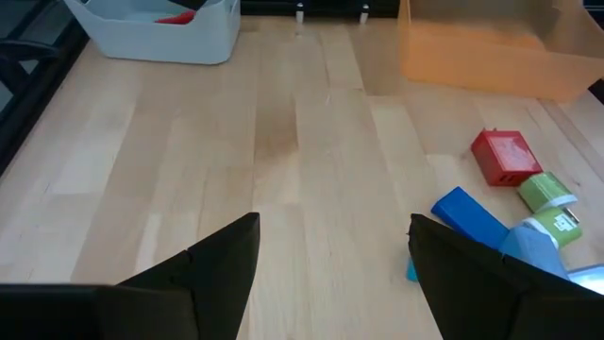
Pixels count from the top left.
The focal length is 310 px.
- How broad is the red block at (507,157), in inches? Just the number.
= 2.1
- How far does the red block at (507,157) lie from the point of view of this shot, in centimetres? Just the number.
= 30.7
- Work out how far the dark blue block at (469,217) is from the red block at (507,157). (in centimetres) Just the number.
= 8.6
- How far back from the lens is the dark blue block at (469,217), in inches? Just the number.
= 10.9
